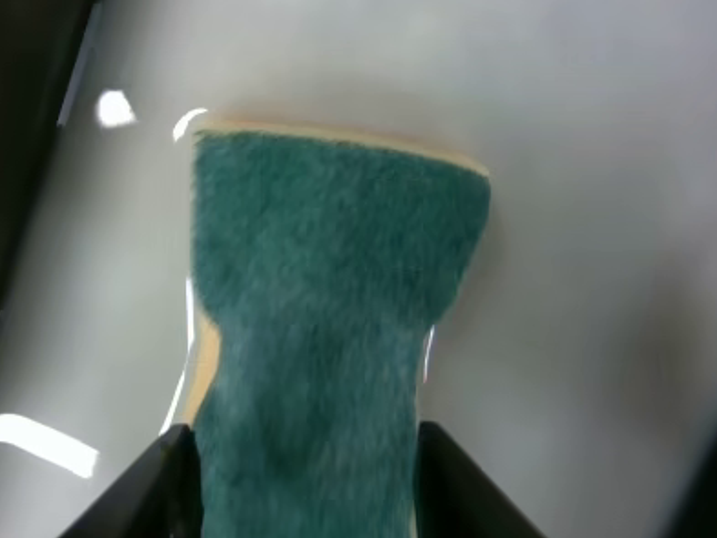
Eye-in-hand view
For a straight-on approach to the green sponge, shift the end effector 0.7 centimeters to the right and 2.9 centimeters up.
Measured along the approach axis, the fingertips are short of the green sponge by 3.0 centimeters.
